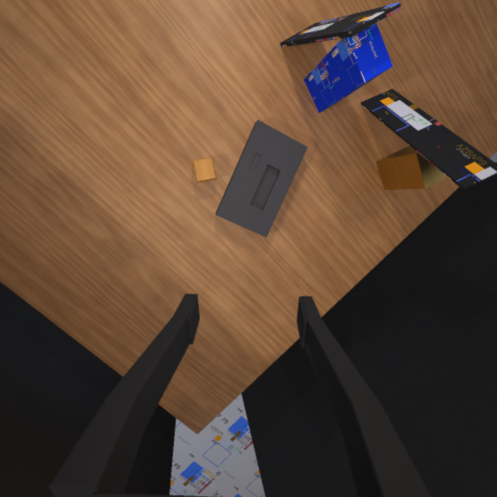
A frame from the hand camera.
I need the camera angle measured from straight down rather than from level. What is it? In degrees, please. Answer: 14 deg
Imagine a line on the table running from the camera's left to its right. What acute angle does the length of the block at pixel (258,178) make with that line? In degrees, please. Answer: 65 deg
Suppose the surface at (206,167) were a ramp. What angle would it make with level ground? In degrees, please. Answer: 0 deg
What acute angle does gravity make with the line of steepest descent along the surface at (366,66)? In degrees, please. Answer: 90 deg
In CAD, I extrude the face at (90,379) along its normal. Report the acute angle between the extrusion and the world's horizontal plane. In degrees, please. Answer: 0 deg
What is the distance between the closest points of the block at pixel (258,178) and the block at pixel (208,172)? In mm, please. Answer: 23 mm
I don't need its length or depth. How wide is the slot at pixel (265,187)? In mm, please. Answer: 25 mm
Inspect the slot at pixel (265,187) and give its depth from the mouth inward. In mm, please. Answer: 8 mm
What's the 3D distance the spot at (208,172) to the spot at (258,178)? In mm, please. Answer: 85 mm
